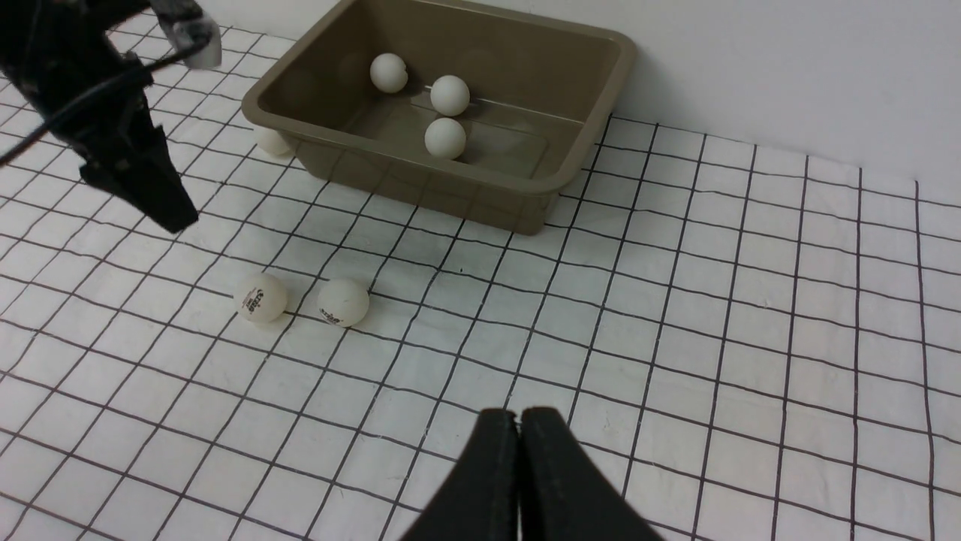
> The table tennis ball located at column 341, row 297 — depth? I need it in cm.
The table tennis ball located at column 341, row 297 appears at a camera distance of 52.7 centimetres.
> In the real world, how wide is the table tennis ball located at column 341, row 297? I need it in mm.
The table tennis ball located at column 341, row 297 is roughly 39 millimetres across.
